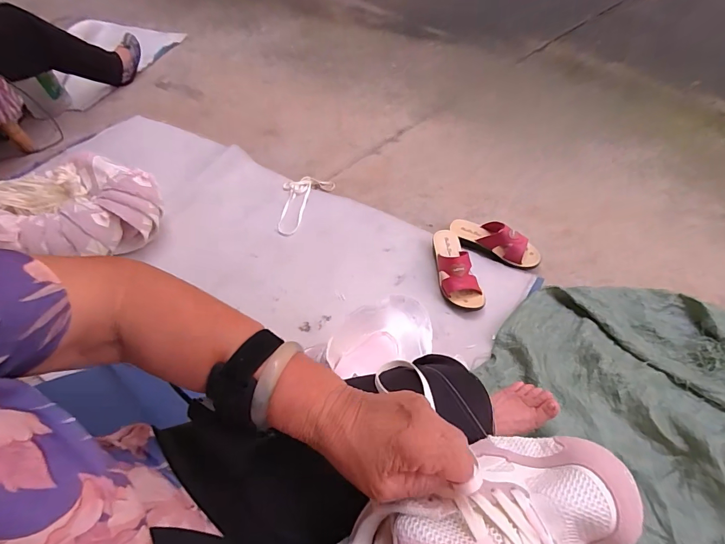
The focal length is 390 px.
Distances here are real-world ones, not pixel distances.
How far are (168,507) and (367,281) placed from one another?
28.50 inches

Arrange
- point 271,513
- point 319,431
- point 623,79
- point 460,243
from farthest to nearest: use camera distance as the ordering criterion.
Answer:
point 623,79 > point 460,243 > point 271,513 > point 319,431

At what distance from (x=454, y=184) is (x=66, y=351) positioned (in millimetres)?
1064

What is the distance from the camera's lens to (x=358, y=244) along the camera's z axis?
41.53 inches

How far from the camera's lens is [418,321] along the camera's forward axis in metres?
0.64

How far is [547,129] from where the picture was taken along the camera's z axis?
4.351 feet

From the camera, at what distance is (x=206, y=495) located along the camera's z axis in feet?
1.03

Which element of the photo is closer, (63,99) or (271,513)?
(271,513)

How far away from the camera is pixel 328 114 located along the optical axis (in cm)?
143.6

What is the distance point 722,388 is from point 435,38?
1.72 meters

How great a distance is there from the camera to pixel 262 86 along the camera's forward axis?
1.56 meters

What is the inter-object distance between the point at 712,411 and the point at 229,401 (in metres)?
0.89

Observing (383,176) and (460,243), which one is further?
(383,176)

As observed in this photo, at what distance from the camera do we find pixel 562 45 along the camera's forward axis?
1.77m

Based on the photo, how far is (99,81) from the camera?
1.51 meters

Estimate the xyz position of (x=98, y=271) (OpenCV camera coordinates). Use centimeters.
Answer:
(-19.0, -0.1, 28.2)

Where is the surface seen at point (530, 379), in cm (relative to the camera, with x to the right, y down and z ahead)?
(32.9, 20.9, 76.6)

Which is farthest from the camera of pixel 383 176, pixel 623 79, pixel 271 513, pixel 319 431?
pixel 623 79

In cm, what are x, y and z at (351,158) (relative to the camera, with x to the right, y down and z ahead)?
(-3.6, -36.4, 125.4)

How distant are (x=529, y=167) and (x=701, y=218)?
0.46 meters

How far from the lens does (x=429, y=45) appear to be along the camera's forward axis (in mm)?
1763

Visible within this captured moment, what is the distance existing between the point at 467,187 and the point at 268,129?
2.186ft

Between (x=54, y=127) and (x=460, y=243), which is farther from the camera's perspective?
(x=54, y=127)
